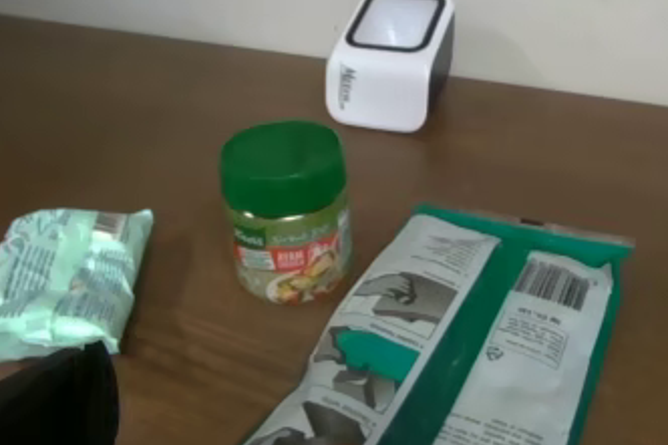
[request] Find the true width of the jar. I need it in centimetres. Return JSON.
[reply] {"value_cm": 6.2}
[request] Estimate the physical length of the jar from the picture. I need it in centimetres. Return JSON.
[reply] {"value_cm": 9.8}
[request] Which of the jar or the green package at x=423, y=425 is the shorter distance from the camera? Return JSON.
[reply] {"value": "green package"}
